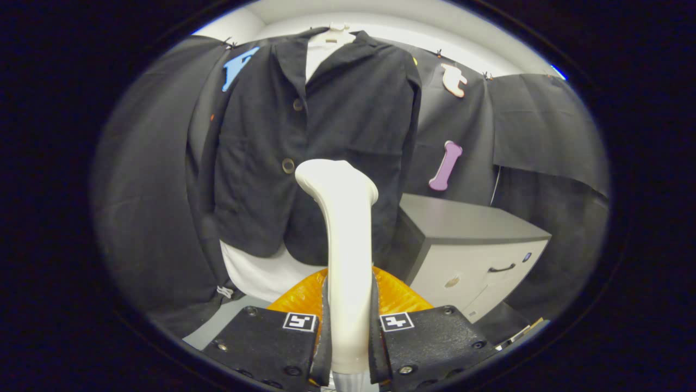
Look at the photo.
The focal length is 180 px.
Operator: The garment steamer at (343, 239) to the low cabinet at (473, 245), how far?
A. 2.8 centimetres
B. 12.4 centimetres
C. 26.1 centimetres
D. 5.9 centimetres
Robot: C.
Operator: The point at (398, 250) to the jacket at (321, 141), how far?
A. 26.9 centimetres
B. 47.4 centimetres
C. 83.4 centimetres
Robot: A.
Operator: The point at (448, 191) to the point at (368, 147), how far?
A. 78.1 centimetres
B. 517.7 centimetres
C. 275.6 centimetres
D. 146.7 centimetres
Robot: A.
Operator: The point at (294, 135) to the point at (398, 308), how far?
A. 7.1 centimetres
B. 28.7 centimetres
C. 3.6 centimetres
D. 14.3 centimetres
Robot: B.
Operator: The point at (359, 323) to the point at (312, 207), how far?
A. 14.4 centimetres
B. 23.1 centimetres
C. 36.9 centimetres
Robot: B.
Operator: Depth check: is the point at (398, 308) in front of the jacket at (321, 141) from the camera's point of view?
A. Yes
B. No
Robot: A.
